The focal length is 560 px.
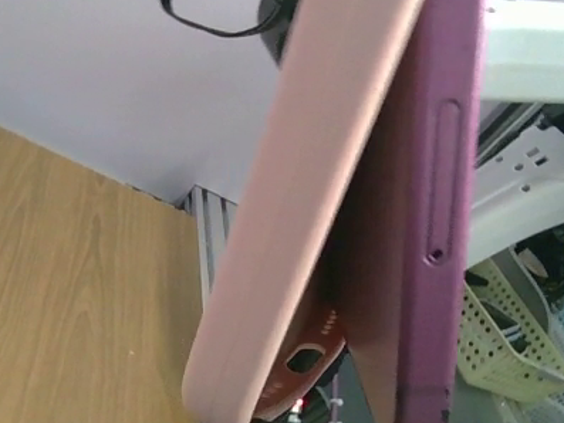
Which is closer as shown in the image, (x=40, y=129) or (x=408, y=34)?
(x=408, y=34)

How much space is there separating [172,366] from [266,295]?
440mm

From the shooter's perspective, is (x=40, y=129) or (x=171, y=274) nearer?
(x=171, y=274)

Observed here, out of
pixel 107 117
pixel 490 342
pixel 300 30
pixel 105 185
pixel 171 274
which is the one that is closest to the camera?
pixel 300 30

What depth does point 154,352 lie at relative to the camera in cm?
47.9

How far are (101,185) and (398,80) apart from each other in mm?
588

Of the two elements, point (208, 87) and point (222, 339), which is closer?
point (222, 339)

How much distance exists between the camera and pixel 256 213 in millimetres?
68

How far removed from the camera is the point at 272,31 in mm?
300

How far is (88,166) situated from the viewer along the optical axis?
24.51 inches

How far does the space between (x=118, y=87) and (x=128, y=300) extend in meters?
0.266

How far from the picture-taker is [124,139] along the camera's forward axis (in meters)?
0.679

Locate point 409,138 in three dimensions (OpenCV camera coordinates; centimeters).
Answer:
(1.4, -0.8, 6.5)

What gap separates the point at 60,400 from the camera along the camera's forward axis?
383 mm

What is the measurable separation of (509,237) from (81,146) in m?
0.493

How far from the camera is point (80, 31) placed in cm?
59.4

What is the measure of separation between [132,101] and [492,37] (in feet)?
1.473

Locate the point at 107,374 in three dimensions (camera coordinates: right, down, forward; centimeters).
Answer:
(-14.0, 13.0, 42.7)

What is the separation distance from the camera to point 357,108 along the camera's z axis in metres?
0.059

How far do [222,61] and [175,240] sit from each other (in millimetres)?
211

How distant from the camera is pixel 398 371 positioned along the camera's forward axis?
7.4 centimetres

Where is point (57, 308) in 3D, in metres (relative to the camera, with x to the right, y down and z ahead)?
(-0.187, 0.081, 0.444)

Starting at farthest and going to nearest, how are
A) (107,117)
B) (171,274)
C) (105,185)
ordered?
(107,117)
(105,185)
(171,274)
